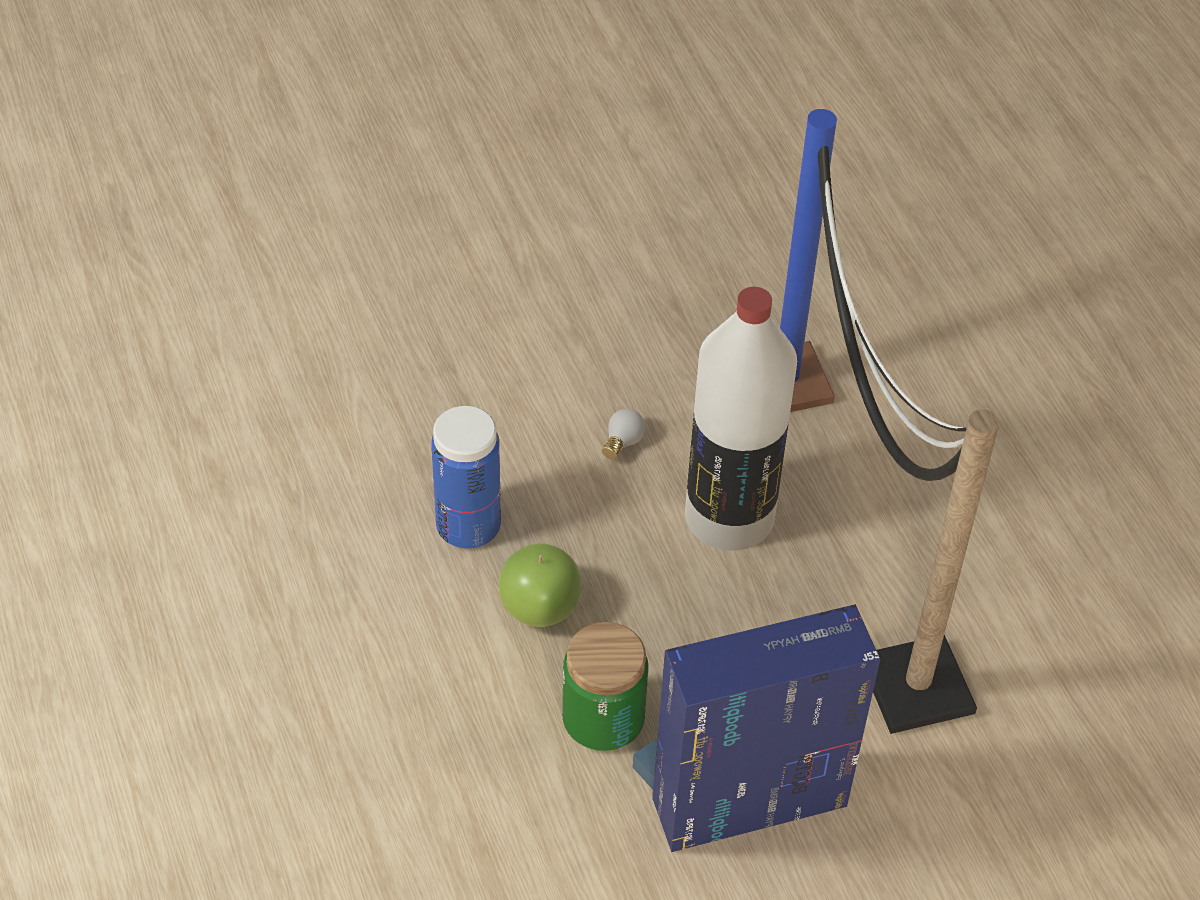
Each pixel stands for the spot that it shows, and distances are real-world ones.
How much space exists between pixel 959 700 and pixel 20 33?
4.420ft

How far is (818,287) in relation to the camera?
7.713ft

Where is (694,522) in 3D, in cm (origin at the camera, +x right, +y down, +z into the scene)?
(9.1, 7.0, 213.1)

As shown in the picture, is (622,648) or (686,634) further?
(686,634)

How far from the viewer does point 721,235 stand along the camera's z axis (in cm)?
239.5

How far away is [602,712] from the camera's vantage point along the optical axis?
76.17 inches

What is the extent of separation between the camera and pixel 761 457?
2.026m

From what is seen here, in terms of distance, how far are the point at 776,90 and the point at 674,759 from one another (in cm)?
98.5

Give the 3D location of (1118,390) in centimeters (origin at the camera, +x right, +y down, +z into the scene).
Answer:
(53.2, -6.1, 227.2)

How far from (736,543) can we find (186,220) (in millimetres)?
720

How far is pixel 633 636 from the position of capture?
1.941m

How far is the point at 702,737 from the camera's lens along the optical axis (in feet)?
5.865

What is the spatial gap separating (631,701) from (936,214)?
30.06 inches

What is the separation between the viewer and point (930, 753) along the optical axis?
6.557 feet

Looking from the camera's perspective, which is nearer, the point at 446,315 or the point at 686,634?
the point at 686,634

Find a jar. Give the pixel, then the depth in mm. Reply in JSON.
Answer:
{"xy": [466, 477], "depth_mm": 2034}

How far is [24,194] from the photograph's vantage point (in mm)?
2408

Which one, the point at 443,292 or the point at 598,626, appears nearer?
the point at 598,626
